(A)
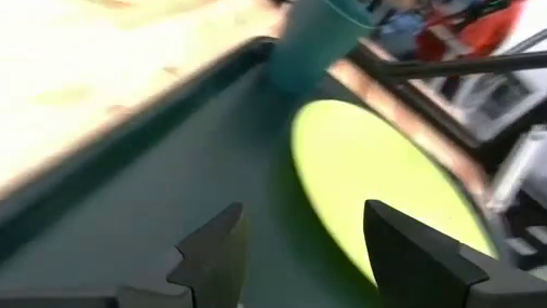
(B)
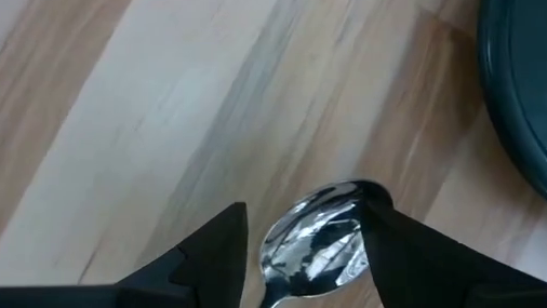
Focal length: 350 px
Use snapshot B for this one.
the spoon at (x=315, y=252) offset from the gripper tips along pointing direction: 0.7 cm.
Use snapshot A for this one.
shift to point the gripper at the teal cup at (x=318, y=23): 3.2 cm right, 6.1 cm up.
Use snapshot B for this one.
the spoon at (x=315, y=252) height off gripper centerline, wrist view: 1.8 cm down.
